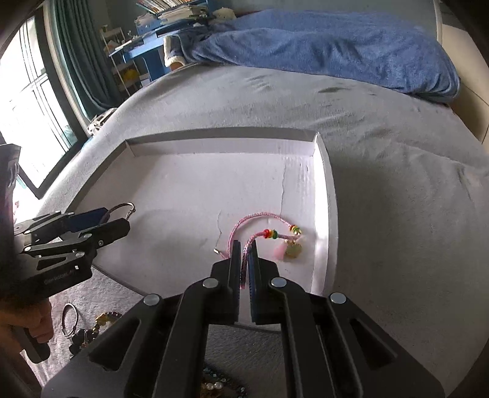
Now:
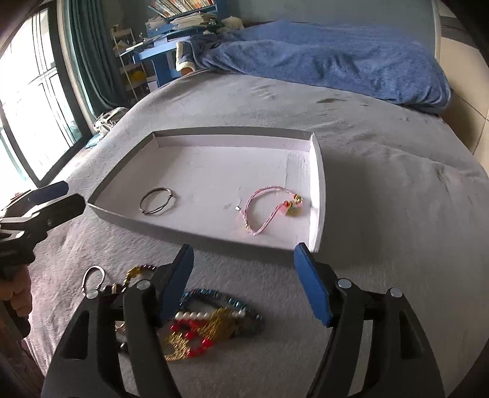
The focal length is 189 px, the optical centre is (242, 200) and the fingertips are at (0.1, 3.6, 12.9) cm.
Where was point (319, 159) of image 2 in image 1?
[327, 168]
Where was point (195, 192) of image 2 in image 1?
[168, 218]
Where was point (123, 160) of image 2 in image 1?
[95, 174]
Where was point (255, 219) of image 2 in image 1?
[239, 264]
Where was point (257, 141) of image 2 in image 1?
[247, 144]
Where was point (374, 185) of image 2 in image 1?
[395, 198]
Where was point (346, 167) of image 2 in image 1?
[360, 174]
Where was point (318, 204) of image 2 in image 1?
[326, 235]
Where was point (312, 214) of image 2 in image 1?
[318, 249]
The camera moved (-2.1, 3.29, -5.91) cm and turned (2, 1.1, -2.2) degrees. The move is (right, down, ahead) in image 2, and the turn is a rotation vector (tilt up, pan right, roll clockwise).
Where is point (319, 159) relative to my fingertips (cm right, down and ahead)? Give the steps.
Match in image 1: (327, 168)
Lens distortion: too large to triangulate
Estimated depth ≈ 20.7 cm
Right of the camera ≈ 9.1 cm
Down from the camera ≈ -4.9 cm
Offset = (right, down, depth) − fingertips = (9.1, -4.9, 20.7) − (0.1, 3.6, 12.9) = (9.0, -8.5, 7.8) cm
Would the fingertips close on that exact spot? no
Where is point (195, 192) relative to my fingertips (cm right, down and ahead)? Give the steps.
Match in image 1: (168, 218)
Lens distortion: too large to triangulate
Estimated depth ≈ 23.9 cm
Right of the camera = (x − centre x) × depth / focal length = (195 − 242) × 23.9 / 189 = -5.9 cm
Down from the camera = (y − centre y) × depth / focal length = (192 − 200) × 23.9 / 189 = -1.0 cm
Offset = (right, down, depth) − fingertips = (-5.9, -1.0, 23.9) − (0.1, 3.6, 12.9) = (-6.0, -4.6, 11.0) cm
Would the fingertips close on that exact spot? no
